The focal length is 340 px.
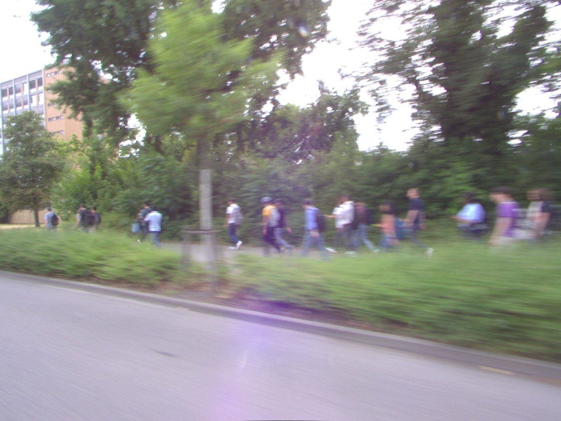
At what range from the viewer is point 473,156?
1256 cm

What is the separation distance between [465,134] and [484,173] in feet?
7.42

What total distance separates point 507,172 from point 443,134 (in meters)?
2.57

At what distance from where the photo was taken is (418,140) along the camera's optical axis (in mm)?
12260

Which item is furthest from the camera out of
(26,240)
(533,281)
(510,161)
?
(510,161)

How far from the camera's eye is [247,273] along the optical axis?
5.88 m

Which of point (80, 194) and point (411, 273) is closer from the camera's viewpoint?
point (411, 273)

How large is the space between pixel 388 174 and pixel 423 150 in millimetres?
2485

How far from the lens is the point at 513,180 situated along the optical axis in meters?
10.4

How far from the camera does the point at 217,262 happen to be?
21.5 feet

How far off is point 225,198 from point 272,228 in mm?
5200

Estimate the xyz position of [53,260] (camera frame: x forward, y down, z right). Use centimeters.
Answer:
(814, 115, -537)

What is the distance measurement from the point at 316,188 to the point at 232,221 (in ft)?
11.3

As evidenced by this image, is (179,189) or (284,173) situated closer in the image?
(284,173)

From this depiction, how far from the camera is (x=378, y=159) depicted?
42.1ft

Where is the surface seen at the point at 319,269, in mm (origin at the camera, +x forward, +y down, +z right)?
(5125, 852, 580)

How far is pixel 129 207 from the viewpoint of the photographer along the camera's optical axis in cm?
1680

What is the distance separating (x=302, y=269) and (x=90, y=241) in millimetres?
5603

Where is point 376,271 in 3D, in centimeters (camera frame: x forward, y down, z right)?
(462, 79, 129)

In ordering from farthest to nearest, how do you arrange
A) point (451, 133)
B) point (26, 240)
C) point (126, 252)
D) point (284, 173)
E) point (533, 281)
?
point (284, 173) → point (451, 133) → point (26, 240) → point (126, 252) → point (533, 281)

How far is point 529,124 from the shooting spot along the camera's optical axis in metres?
11.1

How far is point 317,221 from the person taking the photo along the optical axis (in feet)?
27.0
